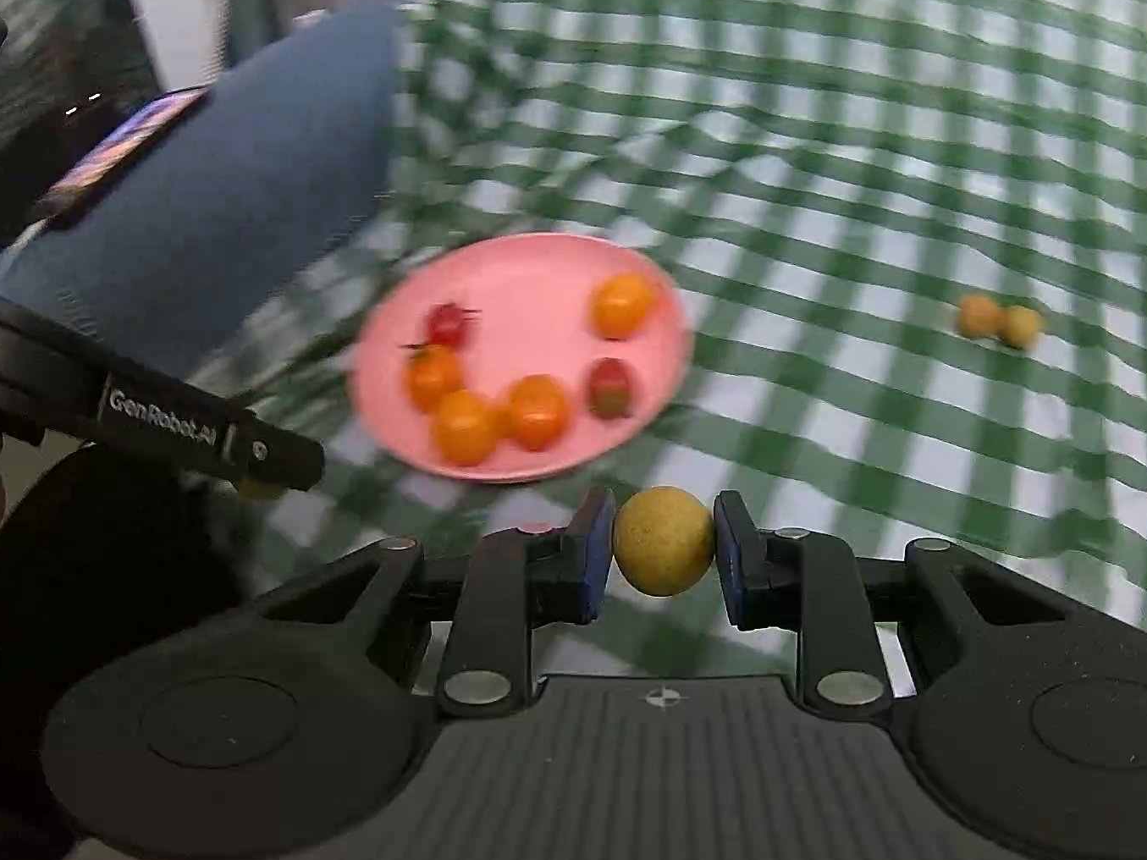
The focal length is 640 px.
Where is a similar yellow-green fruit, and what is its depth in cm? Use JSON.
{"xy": [664, 531], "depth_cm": 12.9}
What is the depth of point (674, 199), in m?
0.486
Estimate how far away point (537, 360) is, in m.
0.372
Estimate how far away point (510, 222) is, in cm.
47.2
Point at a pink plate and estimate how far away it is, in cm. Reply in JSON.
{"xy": [528, 287], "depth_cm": 41.2}
